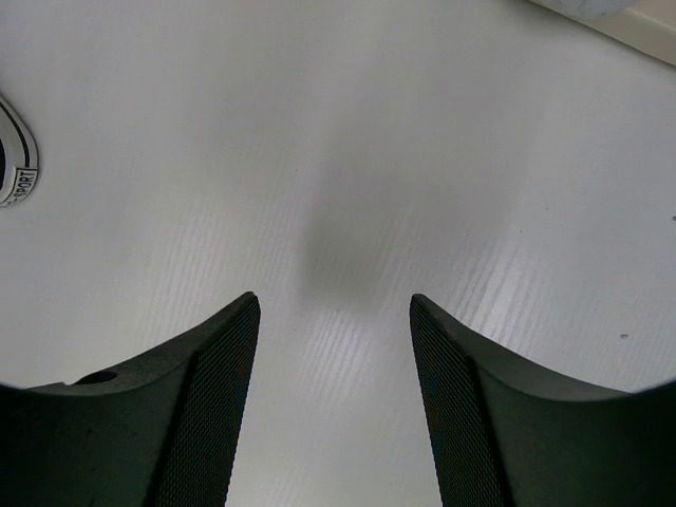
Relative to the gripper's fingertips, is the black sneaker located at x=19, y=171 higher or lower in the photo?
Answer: Higher
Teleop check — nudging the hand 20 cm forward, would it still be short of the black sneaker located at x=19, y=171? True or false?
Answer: False
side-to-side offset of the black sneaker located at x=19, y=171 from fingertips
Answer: Left 19.5 cm
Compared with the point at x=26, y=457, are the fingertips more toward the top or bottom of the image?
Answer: Top
